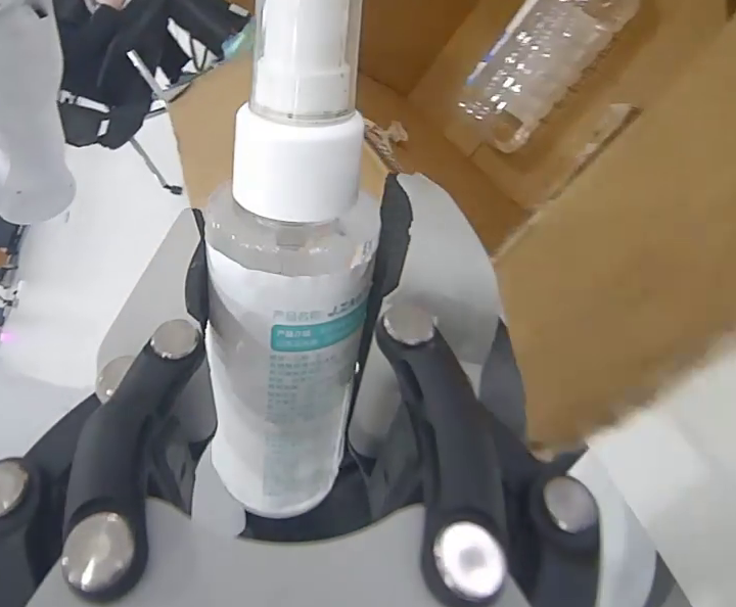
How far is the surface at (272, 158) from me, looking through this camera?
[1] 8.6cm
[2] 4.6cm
[1]
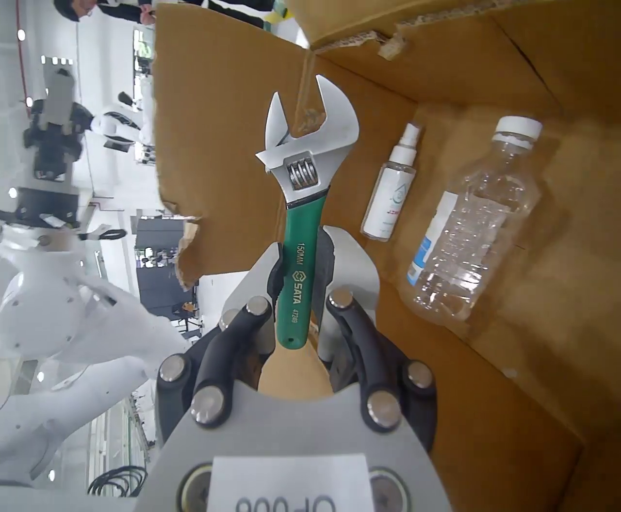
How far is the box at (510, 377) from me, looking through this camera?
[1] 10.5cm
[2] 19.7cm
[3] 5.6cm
[2]
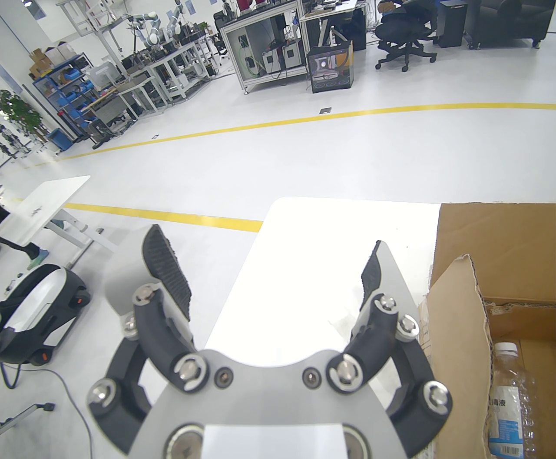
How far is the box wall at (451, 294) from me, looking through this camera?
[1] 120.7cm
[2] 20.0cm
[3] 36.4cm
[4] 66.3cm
[2]
